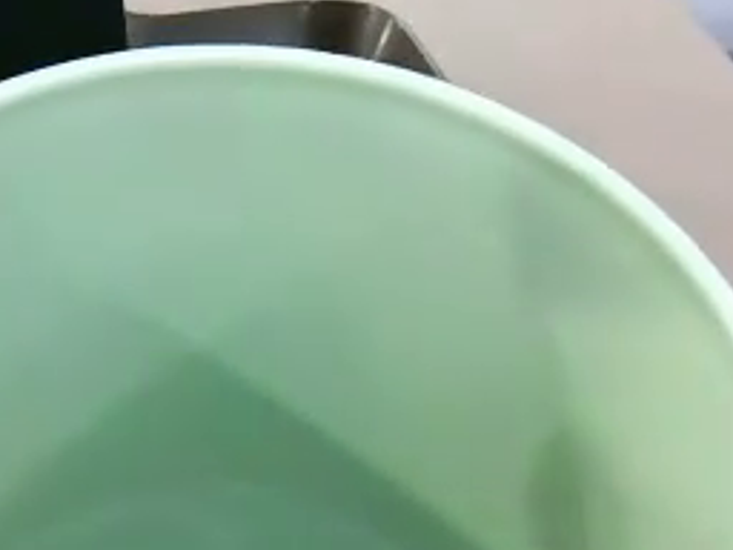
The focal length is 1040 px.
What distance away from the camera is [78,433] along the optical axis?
126mm

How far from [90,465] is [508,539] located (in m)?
0.054

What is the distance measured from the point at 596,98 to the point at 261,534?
0.293 metres

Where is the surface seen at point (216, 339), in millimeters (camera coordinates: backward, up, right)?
(-125, -8, -18)

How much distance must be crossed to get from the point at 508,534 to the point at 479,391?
0.060 feet

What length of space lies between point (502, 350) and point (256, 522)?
4.7cm

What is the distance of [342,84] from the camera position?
107mm

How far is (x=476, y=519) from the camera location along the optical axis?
0.408 feet

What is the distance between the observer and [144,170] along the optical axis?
0.110 m

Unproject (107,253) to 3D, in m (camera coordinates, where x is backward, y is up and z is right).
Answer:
(-0.114, 0.003, -0.029)

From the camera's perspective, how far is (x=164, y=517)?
0.138 metres

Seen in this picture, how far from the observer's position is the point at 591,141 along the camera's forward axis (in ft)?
1.229

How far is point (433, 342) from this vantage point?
119mm

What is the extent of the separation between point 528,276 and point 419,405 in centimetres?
2.3

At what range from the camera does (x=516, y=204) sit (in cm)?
10.7

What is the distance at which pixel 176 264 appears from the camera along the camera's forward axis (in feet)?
0.387

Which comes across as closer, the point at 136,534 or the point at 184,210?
the point at 184,210

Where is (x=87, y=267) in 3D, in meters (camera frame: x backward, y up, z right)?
(-0.114, 0.001, -0.031)
